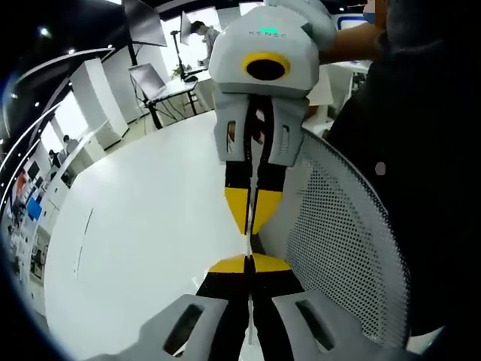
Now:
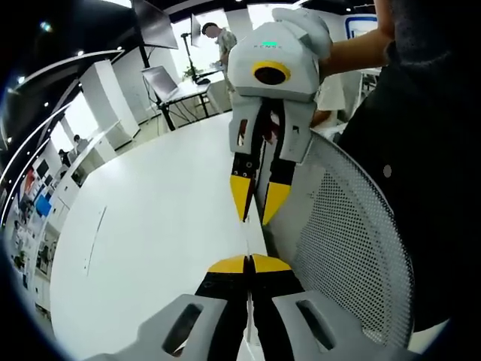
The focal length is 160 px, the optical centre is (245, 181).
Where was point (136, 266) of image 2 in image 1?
[126, 269]
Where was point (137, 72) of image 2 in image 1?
[126, 70]
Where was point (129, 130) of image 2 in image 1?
[118, 129]
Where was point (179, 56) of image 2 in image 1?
[168, 53]
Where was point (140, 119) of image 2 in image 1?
[130, 119]
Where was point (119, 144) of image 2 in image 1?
[109, 144]
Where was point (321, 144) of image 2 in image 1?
[310, 142]
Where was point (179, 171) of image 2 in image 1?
[166, 170]
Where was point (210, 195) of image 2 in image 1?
[197, 194]
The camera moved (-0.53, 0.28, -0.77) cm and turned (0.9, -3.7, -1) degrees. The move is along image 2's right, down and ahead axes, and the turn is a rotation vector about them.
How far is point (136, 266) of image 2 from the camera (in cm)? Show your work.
In image 1: (126, 269)
Lens distortion: too large to triangulate
Depth by eye ≈ 27.3 cm
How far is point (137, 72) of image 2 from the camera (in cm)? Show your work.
In image 1: (126, 70)
Lens distortion: too large to triangulate
Depth by eye ≈ 286.1 cm
